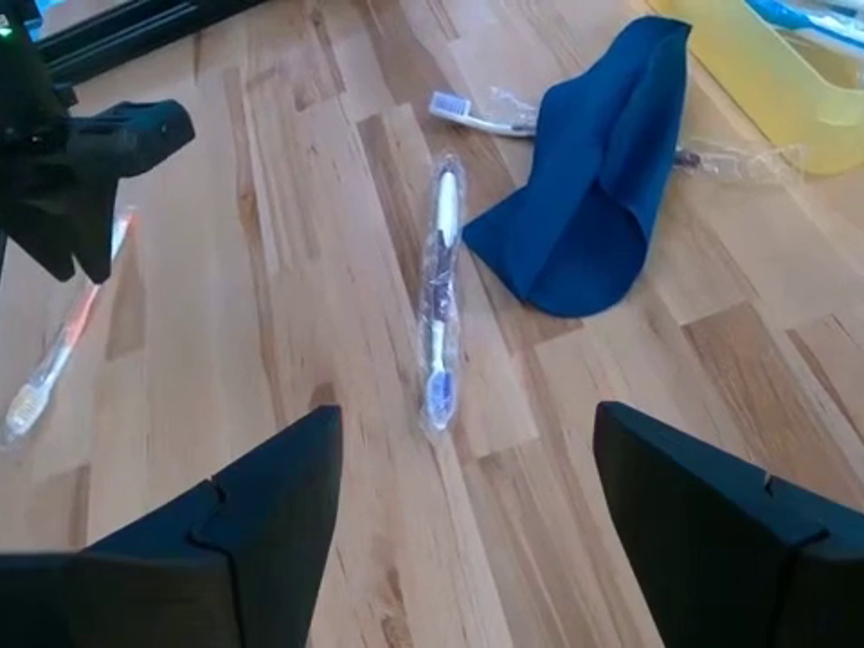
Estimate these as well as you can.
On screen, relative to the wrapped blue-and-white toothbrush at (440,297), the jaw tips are lower.
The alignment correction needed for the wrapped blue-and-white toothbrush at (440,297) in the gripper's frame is 1 millimetre to the left and 50 millimetres down.
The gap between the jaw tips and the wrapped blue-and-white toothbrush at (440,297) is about 237 millimetres.
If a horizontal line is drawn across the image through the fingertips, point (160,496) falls below it.
